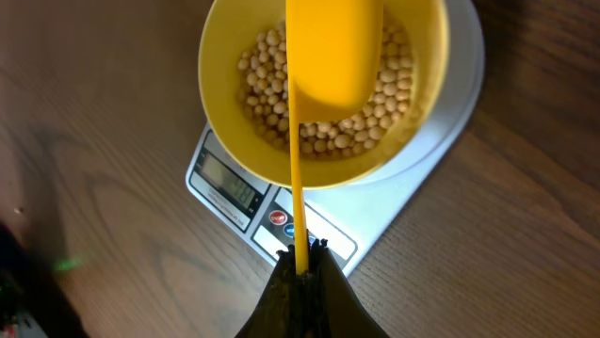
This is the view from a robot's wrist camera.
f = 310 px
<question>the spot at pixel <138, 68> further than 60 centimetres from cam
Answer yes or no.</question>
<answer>no</answer>
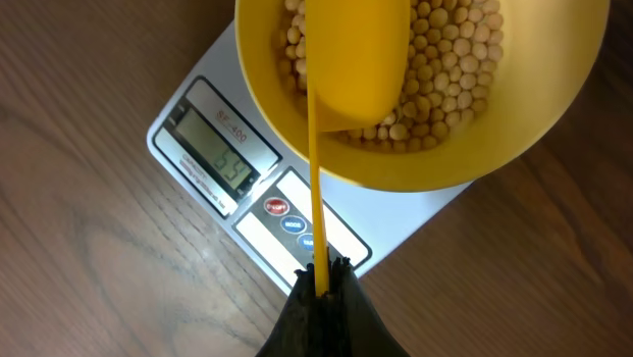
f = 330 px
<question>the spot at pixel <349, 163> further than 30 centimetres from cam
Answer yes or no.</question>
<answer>no</answer>
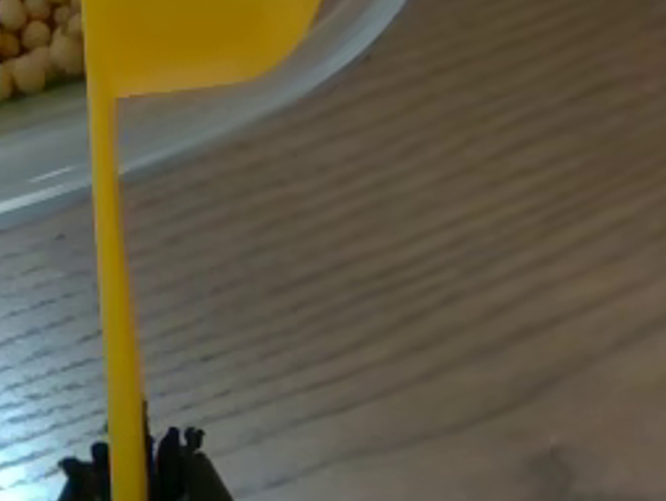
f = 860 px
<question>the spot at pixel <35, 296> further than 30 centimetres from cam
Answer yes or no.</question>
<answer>no</answer>
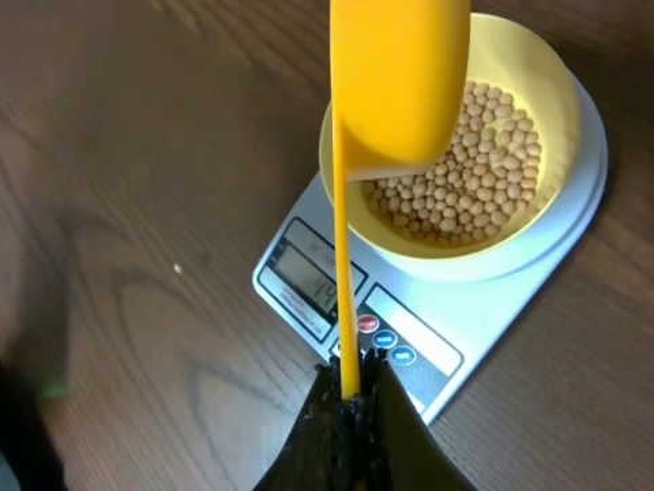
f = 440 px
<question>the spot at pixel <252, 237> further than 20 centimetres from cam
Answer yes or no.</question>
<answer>yes</answer>
